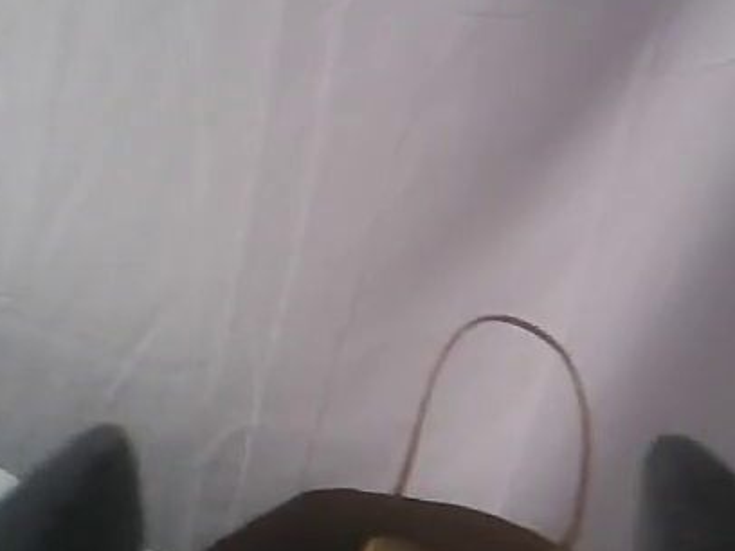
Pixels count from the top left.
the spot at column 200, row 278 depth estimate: 0.74 meters
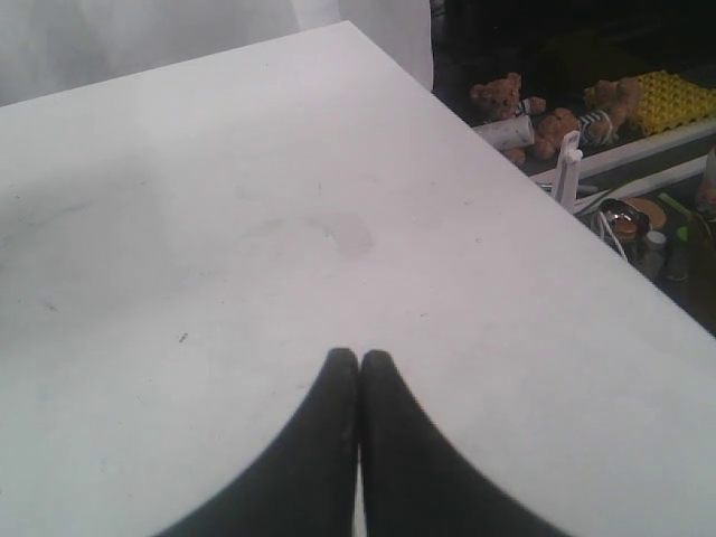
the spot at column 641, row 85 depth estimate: 1.80 meters
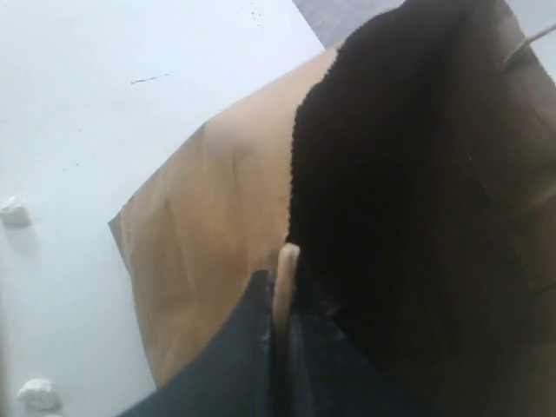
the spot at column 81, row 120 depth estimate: 0.40 meters
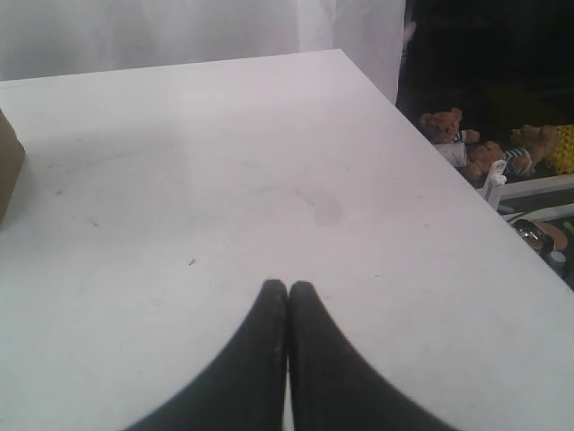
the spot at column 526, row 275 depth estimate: 0.33 meters
